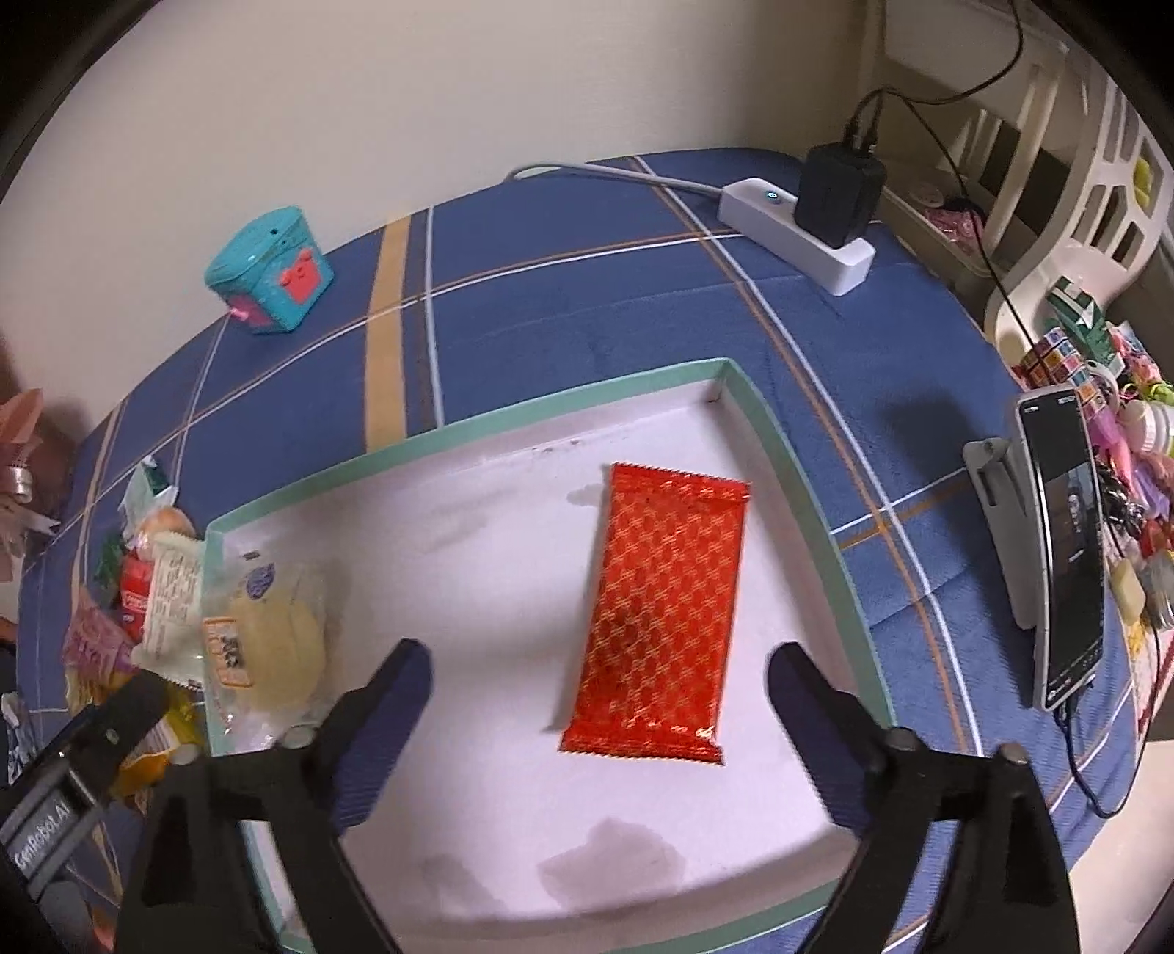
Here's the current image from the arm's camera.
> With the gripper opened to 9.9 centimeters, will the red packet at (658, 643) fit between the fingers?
Yes
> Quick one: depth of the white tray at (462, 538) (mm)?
198
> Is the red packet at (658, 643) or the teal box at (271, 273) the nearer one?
red packet
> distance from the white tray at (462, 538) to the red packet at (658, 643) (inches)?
3.8
